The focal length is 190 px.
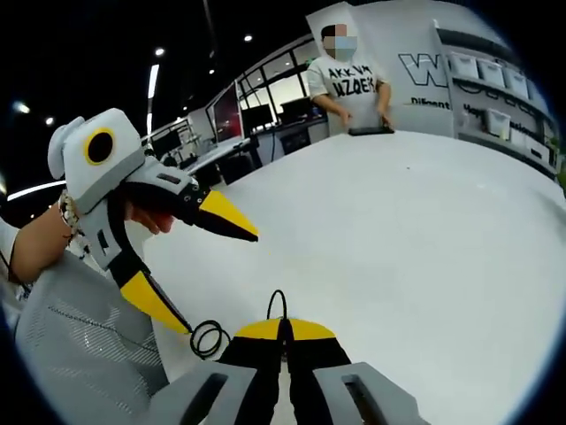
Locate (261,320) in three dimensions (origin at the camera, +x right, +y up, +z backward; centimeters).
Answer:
(-2.5, -10.0, -17.8)

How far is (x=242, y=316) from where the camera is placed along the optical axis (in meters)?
0.187

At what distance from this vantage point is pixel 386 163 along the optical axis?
1.368 ft

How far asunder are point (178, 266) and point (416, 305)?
35.7 centimetres

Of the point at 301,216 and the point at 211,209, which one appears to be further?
the point at 301,216

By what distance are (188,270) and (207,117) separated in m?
5.649

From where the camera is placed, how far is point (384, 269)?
186mm

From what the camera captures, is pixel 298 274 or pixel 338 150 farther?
pixel 338 150

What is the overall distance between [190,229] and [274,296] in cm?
29.7

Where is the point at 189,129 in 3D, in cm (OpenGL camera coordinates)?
(-266.7, 265.6, -425.2)

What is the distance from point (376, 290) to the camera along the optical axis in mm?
169

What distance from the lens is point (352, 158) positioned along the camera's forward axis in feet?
1.629

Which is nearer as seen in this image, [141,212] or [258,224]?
[141,212]

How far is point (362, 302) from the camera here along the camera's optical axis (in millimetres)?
164

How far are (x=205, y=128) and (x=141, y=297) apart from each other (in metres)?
5.692

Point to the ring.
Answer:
(278,307)

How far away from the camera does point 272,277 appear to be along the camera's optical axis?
224mm

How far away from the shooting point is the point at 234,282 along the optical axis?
23.3cm
